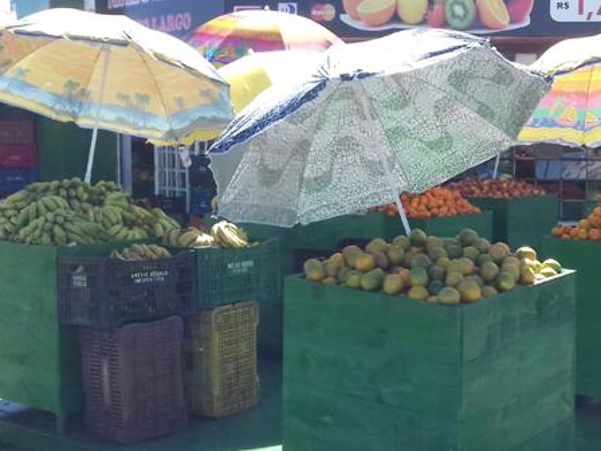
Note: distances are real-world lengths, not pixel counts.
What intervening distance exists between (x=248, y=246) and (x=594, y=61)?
8.74 ft

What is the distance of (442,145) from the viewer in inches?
205

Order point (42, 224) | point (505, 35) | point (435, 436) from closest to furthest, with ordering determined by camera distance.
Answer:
point (435, 436) → point (42, 224) → point (505, 35)

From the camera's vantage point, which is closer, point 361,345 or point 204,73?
point 361,345

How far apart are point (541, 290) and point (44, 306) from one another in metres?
3.11

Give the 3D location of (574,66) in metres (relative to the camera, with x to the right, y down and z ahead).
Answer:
(1.75, -1.02, 5.72)

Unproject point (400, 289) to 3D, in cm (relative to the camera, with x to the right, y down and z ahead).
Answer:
(48, 31, 441)

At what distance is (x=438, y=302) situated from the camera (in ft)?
13.8

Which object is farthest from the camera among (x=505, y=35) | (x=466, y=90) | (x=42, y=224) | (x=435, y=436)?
(x=505, y=35)

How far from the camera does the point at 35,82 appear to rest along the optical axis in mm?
6794

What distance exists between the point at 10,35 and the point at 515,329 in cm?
384

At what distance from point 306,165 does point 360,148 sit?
327 millimetres

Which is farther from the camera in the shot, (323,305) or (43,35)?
(43,35)

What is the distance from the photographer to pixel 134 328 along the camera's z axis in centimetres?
575

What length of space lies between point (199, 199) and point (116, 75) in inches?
272

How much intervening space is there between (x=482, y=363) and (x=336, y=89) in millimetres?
1545

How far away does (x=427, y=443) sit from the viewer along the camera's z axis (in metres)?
4.24

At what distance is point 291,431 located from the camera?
15.7 feet

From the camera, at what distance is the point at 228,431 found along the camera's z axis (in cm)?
609

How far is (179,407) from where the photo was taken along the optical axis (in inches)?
240

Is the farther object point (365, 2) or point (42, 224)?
point (365, 2)

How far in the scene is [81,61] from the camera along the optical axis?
22.9 ft

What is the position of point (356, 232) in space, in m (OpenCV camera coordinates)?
(0.50, 0.07, 8.20)
